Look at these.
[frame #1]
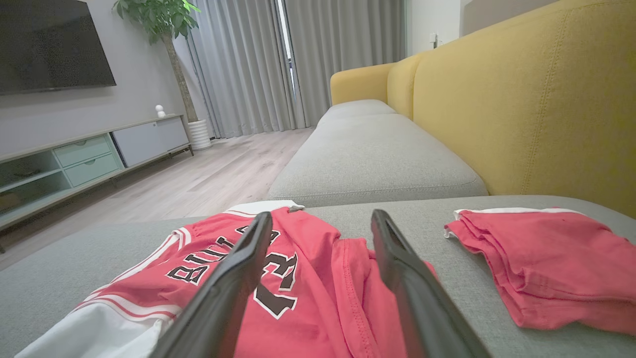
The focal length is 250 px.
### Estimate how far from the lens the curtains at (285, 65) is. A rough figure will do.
11 feet

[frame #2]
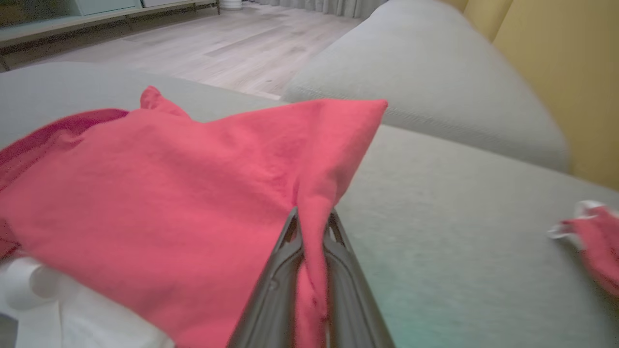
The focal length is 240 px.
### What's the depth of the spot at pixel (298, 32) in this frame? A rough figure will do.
7 feet

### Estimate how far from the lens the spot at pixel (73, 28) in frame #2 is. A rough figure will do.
5 feet

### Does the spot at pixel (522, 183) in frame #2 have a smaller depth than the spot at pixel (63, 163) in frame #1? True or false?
true

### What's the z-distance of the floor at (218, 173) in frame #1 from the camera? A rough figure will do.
7 feet

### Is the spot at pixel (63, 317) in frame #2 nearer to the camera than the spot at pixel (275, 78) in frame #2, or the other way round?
the spot at pixel (63, 317) in frame #2

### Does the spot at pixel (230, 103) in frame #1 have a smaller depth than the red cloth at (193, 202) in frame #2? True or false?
false

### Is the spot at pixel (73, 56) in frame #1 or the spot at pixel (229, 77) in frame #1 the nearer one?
the spot at pixel (73, 56) in frame #1

